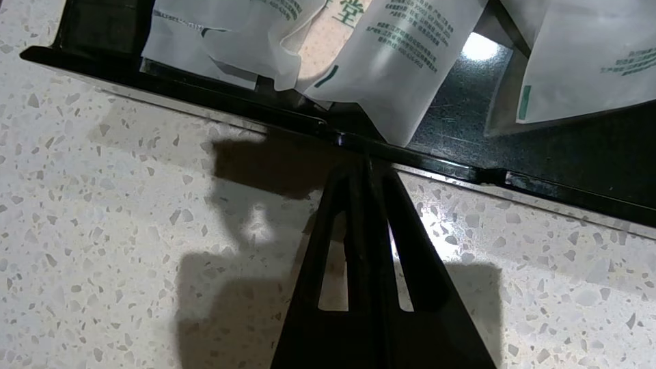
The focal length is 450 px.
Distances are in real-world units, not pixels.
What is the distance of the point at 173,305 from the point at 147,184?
0.045 meters

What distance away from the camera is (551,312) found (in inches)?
6.50

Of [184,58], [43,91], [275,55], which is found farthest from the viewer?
[43,91]

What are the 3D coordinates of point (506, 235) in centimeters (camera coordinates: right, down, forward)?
(6.7, 1.9, 16.7)

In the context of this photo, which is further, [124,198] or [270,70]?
[124,198]

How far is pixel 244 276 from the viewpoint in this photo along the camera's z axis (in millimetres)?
158

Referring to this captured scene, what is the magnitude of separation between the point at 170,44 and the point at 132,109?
3.5 centimetres

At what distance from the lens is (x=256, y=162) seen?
0.160 meters

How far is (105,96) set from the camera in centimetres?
16.8

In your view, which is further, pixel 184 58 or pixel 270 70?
pixel 184 58

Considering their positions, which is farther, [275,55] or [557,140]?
[557,140]

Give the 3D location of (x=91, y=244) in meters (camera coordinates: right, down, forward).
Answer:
(-0.088, 0.022, 0.163)

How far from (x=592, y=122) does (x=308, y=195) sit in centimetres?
9.9

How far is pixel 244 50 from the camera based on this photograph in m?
0.120

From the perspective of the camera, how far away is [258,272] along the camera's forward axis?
158 mm

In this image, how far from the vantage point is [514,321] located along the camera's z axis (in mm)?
167

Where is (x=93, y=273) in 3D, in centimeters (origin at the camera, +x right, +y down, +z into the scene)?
(-8.7, 3.3, 16.3)

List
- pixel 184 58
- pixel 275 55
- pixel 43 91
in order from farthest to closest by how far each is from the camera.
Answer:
pixel 43 91 → pixel 184 58 → pixel 275 55

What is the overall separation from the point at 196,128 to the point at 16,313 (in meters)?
0.098

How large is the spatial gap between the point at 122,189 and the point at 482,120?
0.433 ft

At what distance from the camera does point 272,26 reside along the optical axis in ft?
0.398

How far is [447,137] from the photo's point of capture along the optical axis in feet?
0.512

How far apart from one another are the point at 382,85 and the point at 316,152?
0.041 m
